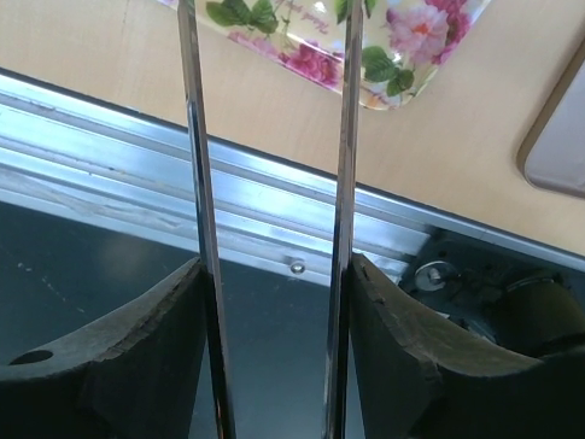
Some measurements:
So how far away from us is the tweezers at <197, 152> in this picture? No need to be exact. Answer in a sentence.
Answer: The depth of the tweezers at <197, 152> is 287 mm.
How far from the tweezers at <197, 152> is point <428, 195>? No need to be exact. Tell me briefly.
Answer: Straight-line distance, point <428, 195> to the tweezers at <197, 152>: 153 mm.
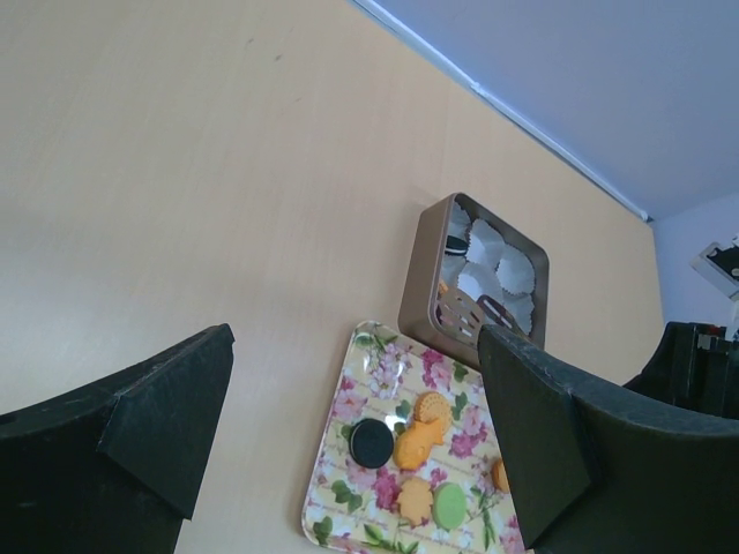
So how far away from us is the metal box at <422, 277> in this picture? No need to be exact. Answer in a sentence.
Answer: The depth of the metal box at <422, 277> is 507 mm.
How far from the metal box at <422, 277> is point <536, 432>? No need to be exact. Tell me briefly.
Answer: Straight-line distance, point <536, 432> to the metal box at <422, 277>: 408 mm.
